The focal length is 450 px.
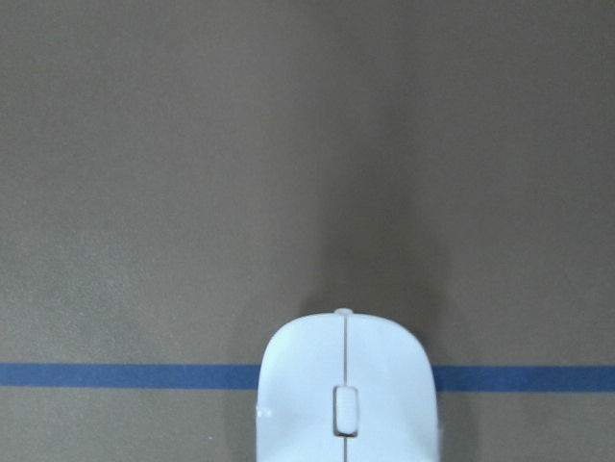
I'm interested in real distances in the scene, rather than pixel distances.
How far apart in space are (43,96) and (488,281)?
0.166m

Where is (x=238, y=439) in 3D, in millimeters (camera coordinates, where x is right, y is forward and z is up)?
(-26, 170, -79)

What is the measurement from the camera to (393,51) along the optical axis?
138mm

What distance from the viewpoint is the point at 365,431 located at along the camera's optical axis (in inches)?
5.11

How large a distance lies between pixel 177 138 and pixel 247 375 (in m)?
0.089

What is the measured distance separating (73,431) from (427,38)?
0.195 metres

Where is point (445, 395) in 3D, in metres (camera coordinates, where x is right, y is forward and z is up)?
(0.049, 0.159, -0.058)

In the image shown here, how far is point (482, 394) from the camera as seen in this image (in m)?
0.159

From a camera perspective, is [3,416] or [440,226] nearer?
[440,226]

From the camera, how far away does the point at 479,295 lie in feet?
0.500

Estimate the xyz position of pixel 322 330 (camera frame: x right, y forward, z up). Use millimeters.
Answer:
(5, 138, -30)

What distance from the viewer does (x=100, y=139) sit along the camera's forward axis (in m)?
0.155

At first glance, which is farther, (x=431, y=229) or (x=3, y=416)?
(x=3, y=416)

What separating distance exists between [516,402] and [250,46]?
15.2 cm

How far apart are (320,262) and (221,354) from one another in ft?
0.170

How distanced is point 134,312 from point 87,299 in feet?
0.061

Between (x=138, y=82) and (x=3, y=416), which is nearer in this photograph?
(x=138, y=82)

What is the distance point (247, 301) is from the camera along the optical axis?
162mm

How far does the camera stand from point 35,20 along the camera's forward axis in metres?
0.149

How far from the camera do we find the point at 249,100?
14.6cm

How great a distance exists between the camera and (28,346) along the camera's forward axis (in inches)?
6.90
